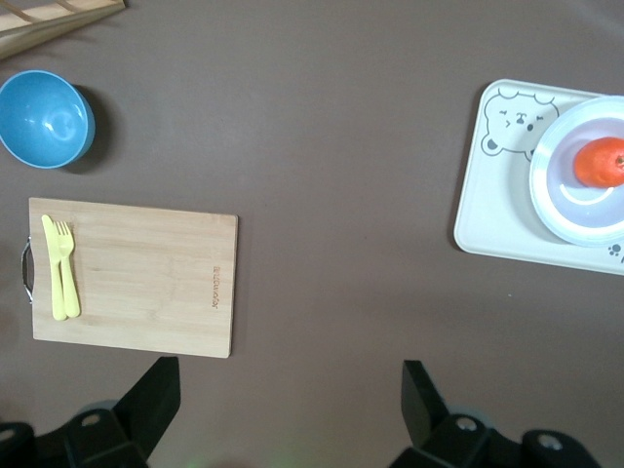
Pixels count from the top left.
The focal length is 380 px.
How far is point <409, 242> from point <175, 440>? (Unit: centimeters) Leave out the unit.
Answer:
53.5
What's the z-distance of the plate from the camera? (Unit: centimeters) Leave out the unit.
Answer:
59.3
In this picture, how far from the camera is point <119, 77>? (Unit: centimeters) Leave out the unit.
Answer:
57.4
